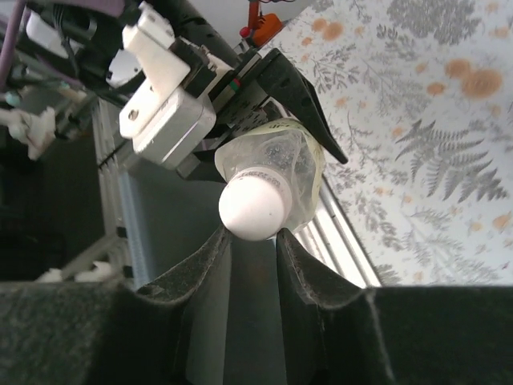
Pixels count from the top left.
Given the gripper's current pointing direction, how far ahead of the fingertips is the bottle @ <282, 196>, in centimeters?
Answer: 0.6 cm
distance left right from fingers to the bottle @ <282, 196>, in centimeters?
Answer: right by 1.2 cm
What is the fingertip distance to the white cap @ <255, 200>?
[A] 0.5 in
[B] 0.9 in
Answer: [B] 0.9 in
